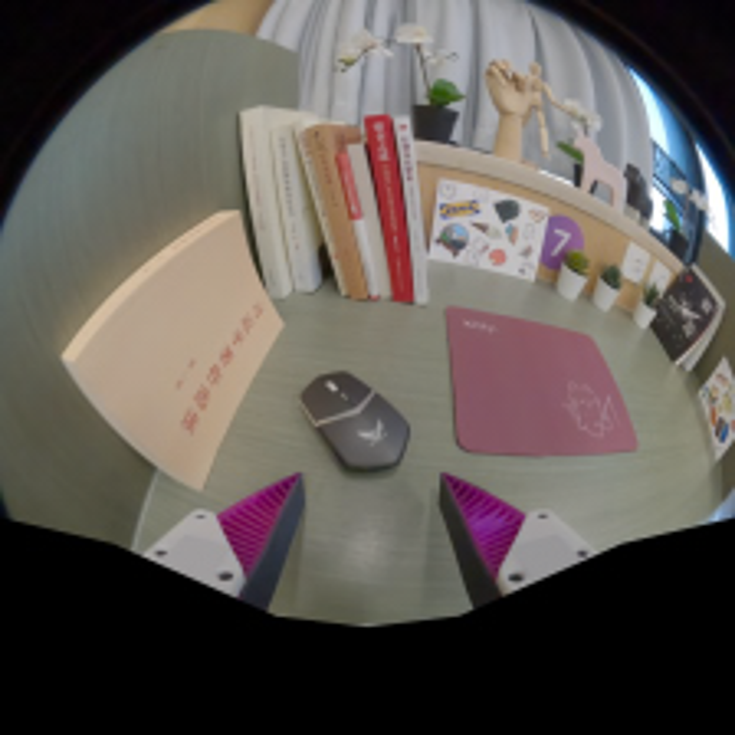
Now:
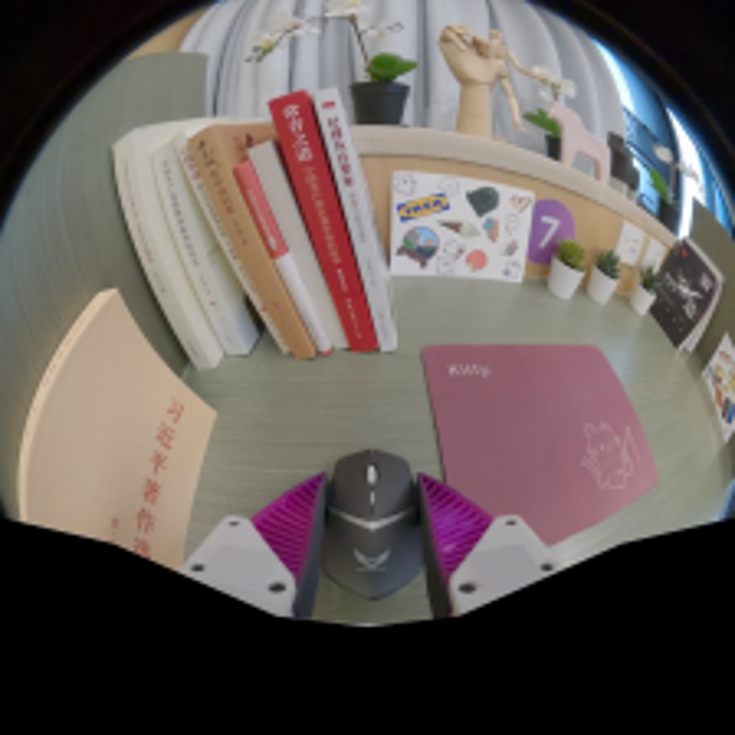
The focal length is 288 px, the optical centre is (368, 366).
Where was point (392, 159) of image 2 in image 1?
[439, 169]
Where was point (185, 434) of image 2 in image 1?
[260, 329]
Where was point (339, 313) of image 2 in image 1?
[389, 268]
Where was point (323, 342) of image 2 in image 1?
[373, 289]
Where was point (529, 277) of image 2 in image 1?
[541, 278]
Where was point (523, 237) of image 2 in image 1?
[537, 244]
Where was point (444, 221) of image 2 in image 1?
[474, 222]
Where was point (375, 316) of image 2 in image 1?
[415, 274]
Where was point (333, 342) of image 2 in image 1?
[380, 290]
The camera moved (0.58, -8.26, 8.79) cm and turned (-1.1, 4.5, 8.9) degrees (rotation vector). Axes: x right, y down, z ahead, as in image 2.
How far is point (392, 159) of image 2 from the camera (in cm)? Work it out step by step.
In image 1: (439, 169)
Lens distortion: too large to triangulate
Estimated depth ~ 29.3 cm
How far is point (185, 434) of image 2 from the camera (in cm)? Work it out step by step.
In image 1: (260, 329)
Lens distortion: too large to triangulate
Estimated depth ~ 19.9 cm
